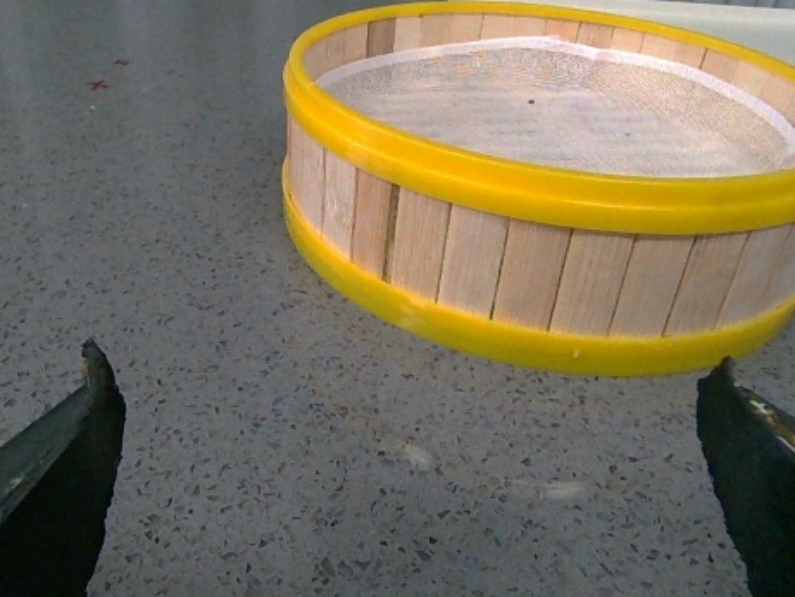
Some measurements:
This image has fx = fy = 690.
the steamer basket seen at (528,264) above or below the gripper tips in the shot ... Above
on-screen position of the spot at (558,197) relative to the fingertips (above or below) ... Above
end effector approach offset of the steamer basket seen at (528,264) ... 9cm
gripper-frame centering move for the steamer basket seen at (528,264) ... Right by 5cm / down by 3cm
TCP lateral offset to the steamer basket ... Right by 5cm
